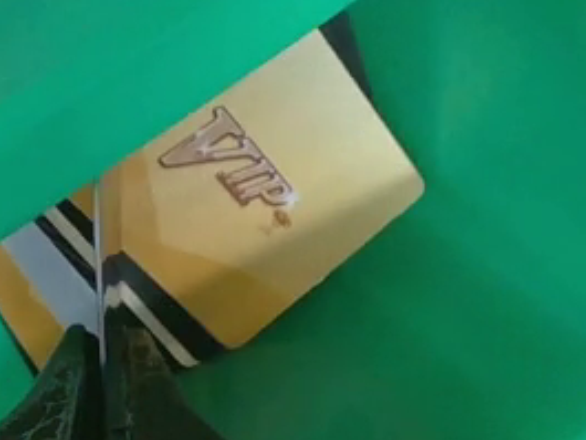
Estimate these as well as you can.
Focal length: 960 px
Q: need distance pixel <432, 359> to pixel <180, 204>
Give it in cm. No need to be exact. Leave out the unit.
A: 5
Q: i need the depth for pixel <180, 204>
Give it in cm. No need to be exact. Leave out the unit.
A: 17
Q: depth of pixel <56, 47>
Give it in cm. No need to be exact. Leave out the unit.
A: 12
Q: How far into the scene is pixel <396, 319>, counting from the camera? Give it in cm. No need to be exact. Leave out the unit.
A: 19
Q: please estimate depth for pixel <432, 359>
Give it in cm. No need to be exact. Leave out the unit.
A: 18
